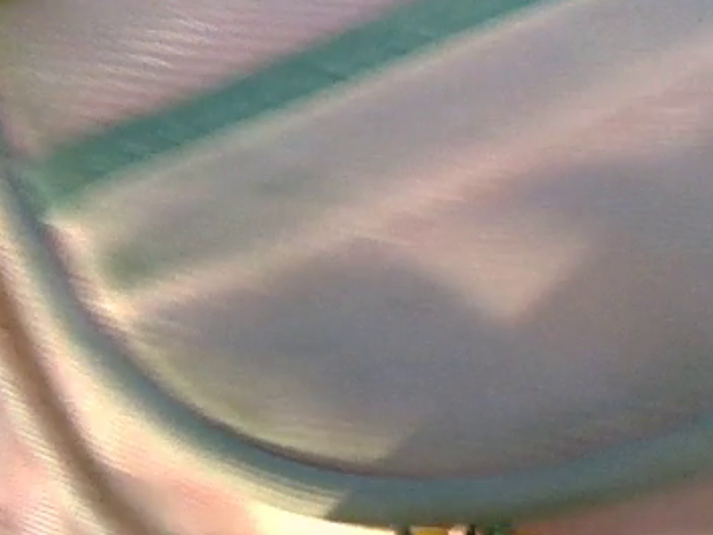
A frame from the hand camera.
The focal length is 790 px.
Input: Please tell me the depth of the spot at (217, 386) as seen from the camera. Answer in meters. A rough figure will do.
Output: 0.10 meters
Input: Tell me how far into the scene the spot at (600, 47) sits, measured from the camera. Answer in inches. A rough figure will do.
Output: 4 inches
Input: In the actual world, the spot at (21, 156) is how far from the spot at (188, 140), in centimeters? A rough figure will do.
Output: 2 centimeters
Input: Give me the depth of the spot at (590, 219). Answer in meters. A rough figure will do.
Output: 0.09 meters
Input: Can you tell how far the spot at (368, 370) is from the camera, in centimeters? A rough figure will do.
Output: 10 centimeters
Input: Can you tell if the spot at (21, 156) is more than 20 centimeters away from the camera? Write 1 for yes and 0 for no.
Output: 0
